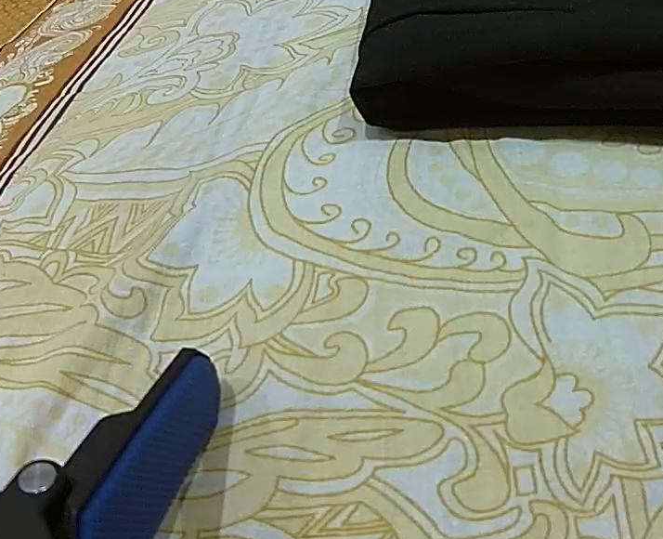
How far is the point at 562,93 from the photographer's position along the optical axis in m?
0.14

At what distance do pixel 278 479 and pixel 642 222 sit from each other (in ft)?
0.34

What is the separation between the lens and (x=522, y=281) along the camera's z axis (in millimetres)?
122

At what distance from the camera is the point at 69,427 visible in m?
0.12

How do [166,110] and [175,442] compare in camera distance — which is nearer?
[175,442]

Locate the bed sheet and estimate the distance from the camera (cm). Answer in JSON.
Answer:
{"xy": [424, 241], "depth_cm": 13.4}

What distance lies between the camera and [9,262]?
155mm

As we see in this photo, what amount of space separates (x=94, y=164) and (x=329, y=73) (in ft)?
0.29

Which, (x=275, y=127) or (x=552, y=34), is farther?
(x=275, y=127)

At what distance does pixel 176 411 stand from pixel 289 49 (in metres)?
0.16

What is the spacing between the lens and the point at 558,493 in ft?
0.30

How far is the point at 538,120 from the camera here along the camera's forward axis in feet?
0.51

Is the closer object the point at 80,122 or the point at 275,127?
the point at 275,127

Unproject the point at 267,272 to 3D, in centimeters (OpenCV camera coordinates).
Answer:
(-1.5, 0.1, 13.6)

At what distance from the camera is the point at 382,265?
0.13 meters

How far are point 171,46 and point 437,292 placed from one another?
0.18 metres

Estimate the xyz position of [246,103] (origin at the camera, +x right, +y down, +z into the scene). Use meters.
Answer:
(-0.031, -0.056, 0.190)

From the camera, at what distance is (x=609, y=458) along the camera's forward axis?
92mm
